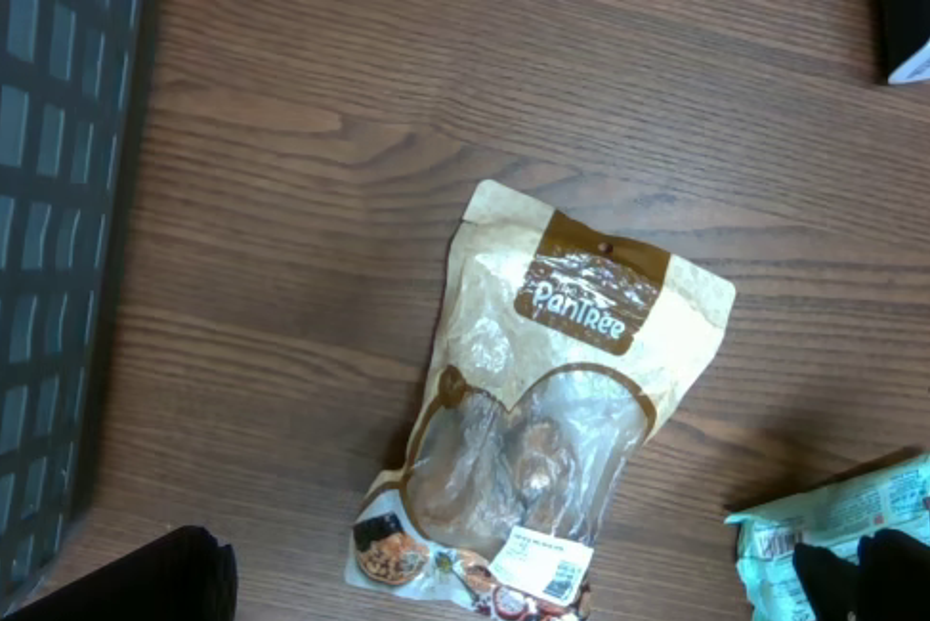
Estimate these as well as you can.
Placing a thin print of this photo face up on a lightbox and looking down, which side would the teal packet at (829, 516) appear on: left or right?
right
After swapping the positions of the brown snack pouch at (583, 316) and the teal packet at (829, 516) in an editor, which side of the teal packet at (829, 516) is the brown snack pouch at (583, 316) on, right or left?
right
